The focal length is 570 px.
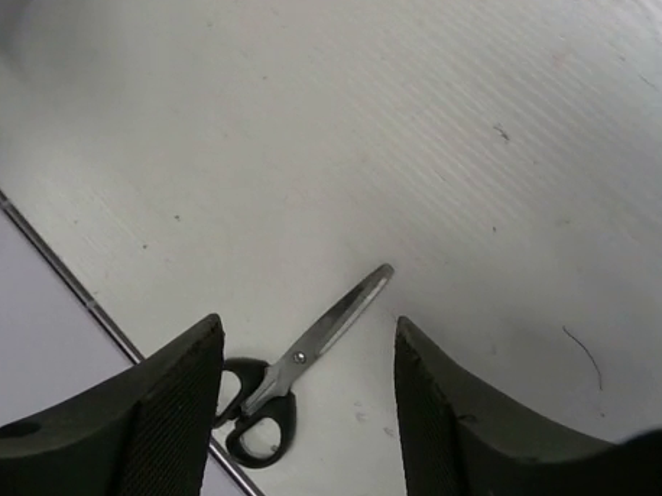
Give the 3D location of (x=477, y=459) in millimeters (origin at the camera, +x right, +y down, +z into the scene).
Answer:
(17, 24, 63)

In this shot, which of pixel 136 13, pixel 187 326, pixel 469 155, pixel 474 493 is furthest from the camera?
pixel 187 326

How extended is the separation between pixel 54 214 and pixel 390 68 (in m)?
0.248

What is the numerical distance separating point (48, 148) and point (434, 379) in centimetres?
32.5

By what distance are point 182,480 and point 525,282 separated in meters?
0.158

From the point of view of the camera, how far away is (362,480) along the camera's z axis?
292 millimetres

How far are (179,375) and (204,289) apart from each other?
0.698 feet

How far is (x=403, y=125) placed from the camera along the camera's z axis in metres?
0.229

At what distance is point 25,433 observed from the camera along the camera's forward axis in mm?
73

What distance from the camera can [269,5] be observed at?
0.245 meters

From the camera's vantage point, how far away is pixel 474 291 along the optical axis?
23.3cm

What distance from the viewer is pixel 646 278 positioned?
19.9 centimetres

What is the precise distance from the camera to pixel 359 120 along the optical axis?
23.9 centimetres

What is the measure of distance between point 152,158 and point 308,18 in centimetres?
12.0

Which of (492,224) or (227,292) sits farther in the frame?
(227,292)

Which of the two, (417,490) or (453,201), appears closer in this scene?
(417,490)

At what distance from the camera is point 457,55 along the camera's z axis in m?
0.212

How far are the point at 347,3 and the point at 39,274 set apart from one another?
284 millimetres

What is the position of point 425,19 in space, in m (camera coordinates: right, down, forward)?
(0.035, -0.086, 0.214)

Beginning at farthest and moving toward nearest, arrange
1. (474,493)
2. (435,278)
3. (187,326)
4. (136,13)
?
(187,326), (136,13), (435,278), (474,493)

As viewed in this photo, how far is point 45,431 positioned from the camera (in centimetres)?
7.4

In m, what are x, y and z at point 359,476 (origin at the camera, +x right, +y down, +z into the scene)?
(0.015, 0.120, 0.292)

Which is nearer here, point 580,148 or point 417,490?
point 417,490
